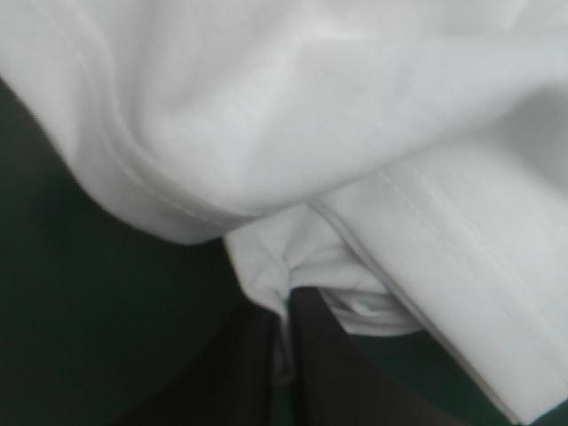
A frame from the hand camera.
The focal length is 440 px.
Prompt: Which is farther out, pixel (x=400, y=395) or pixel (x=291, y=245)?
Response: Pixel (x=291, y=245).

Prompt: Which is farther out, pixel (x=421, y=399) or pixel (x=503, y=339)?
Response: Pixel (x=503, y=339).

Prompt: Which is farther out, pixel (x=328, y=227) or pixel (x=217, y=357)?
Response: Pixel (x=328, y=227).

Prompt: Tell me the distance between the camera and pixel (x=93, y=309).
Response: 0.110 m.

Prompt: Can you estimate how far pixel (x=291, y=245) is from pixel (x=503, y=339)?
Response: 0.057 m.

Prompt: Kindly provide the distance between pixel (x=217, y=357) and pixel (x=421, y=399).
Response: 0.034 m.

